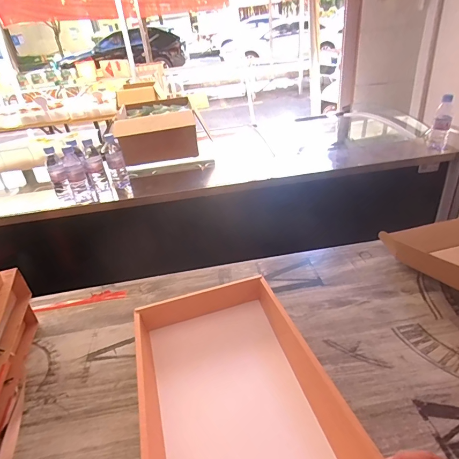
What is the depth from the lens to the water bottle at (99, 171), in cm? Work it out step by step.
Edge pixels: (86, 139), (106, 201)
Physical span across the line of sight ≈ 22.6 cm
Span in pixels = √((106 − 86)² + (201 − 139)²) = 65 px
Focal length ≈ 340 px
Distance from the camera = focal length × physical span ÷ span in pixels = 340 × 22.6 ÷ 65 = 118.2 cm
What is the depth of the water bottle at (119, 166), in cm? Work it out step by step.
Edge pixels: (106, 134), (127, 199)
Physical span across the line of sight ≈ 23.7 cm
Span in pixels = √((127 − 106)² + (199 − 134)²) = 68 px
Distance from the camera = focal length × physical span ÷ span in pixels = 340 × 23.7 ÷ 68 = 118.5 cm
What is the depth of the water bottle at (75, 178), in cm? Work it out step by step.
Edge pixels: (67, 146), (85, 202)
Physical span across the line of sight ≈ 19.9 cm
Span in pixels = √((85 − 67)² + (202 − 146)²) = 59 px
Distance from the camera = focal length × physical span ÷ span in pixels = 340 × 19.9 ÷ 59 = 114.7 cm
